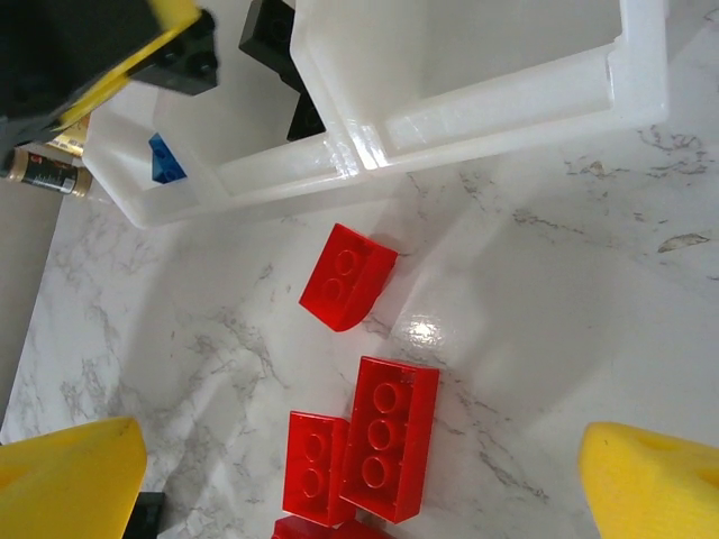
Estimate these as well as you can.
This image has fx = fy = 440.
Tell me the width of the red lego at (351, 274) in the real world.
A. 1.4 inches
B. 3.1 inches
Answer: A
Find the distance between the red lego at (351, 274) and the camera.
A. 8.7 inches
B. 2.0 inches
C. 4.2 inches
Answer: A
